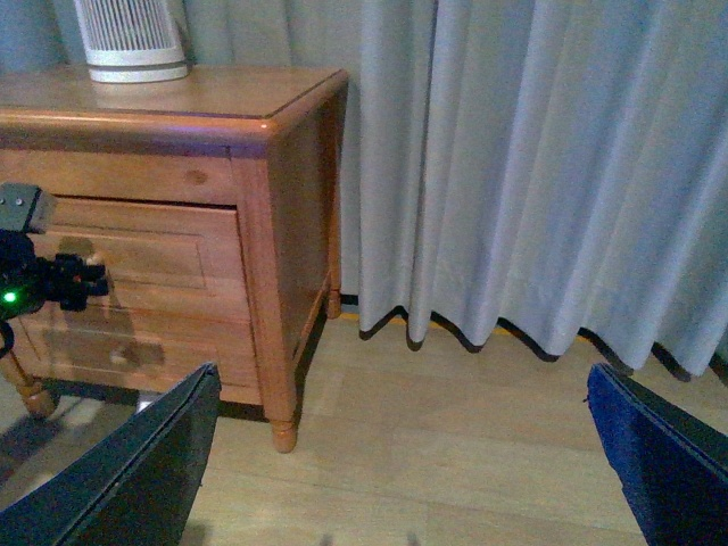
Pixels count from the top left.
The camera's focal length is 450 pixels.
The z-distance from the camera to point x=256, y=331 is 56.4 cm.
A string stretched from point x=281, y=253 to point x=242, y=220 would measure 6.6 cm.
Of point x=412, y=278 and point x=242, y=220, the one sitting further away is point x=412, y=278.
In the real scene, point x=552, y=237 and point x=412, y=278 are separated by 26.9 cm, point to point.
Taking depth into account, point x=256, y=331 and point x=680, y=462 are 52.5 cm apart.
